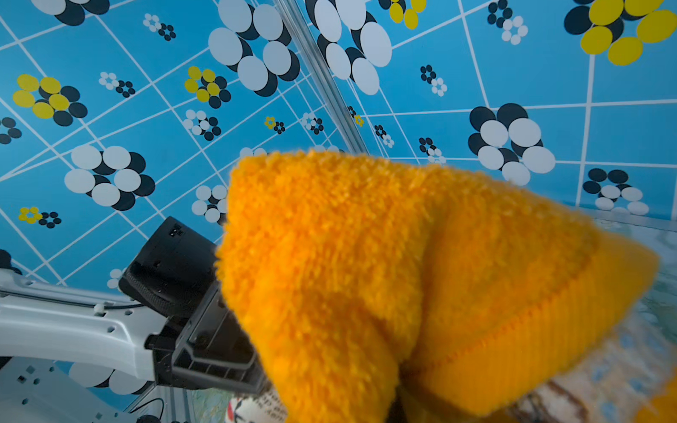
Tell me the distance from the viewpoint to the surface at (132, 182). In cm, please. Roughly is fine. 65 cm.
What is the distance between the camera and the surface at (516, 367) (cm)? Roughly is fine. Looks like 6 cm.
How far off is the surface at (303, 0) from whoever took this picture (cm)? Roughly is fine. Looks like 72 cm.
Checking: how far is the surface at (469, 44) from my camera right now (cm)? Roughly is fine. Depth: 49 cm.
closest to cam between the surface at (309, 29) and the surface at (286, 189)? The surface at (286, 189) is nearer.
